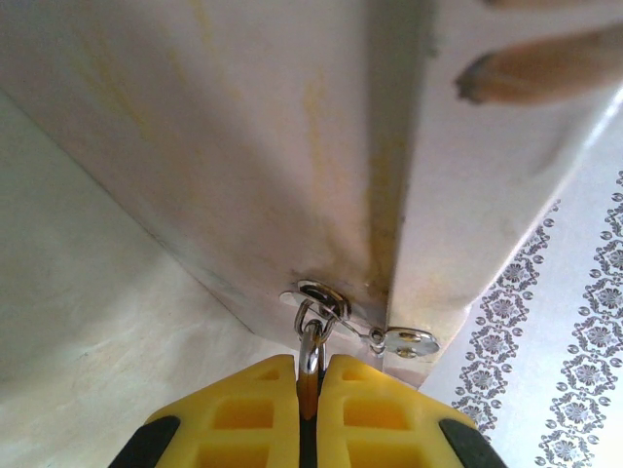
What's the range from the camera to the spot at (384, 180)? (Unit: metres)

0.055 m

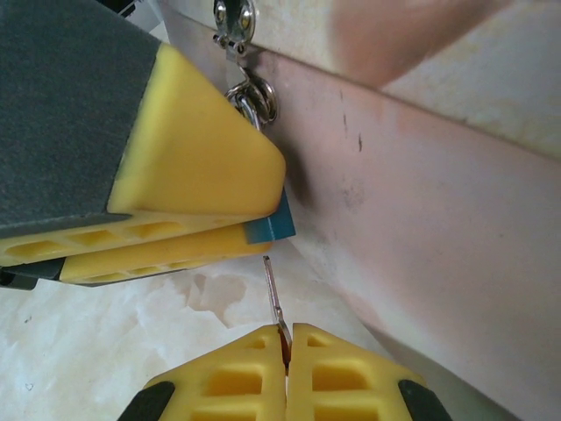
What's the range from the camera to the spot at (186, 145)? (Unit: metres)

0.065 m

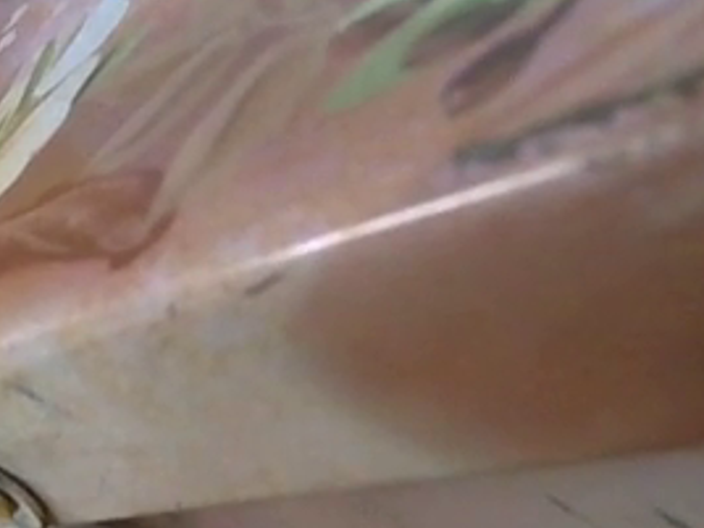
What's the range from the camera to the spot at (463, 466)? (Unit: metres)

0.055 m

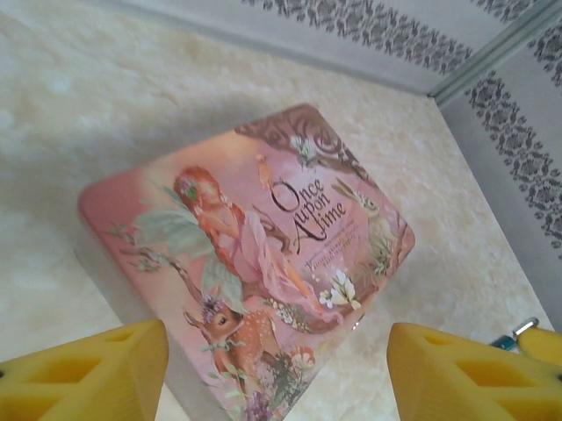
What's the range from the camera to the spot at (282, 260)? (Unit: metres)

0.251 m

